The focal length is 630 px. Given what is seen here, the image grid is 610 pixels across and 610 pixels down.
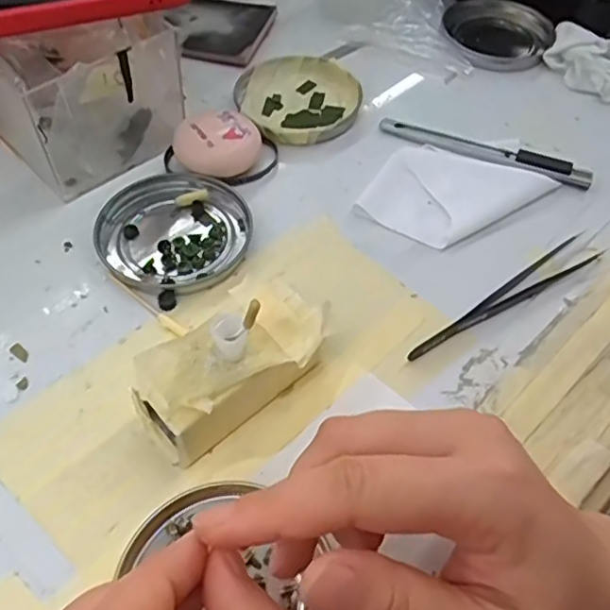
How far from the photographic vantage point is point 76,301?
12.19 inches

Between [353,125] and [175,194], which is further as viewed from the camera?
[353,125]

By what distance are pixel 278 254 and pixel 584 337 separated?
0.511 ft

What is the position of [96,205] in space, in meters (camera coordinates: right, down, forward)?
(-0.114, -0.055, 0.345)

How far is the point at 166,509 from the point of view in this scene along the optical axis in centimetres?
24.0

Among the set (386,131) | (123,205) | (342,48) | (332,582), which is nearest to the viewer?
(332,582)

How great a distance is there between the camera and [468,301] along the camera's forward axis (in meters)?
0.317

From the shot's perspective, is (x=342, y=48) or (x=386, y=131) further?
(x=342, y=48)

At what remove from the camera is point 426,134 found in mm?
385

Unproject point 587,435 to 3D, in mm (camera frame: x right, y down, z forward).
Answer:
(123, 57, 273)

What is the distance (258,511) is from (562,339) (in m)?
0.194

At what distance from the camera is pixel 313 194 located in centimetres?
35.5

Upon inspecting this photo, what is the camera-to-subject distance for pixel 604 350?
0.296m

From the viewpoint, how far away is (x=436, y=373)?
0.289m

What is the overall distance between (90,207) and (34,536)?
0.176 metres

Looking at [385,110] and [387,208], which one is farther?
[385,110]

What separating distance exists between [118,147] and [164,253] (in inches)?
3.09

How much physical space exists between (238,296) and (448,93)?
0.228 metres

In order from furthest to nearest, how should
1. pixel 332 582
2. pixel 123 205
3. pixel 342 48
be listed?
1. pixel 342 48
2. pixel 123 205
3. pixel 332 582

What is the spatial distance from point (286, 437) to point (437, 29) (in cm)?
32.1

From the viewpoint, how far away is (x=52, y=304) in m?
0.308

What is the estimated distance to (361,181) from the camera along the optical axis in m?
0.363

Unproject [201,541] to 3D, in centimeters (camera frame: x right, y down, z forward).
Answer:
(-2.8, 6.5, 17.3)
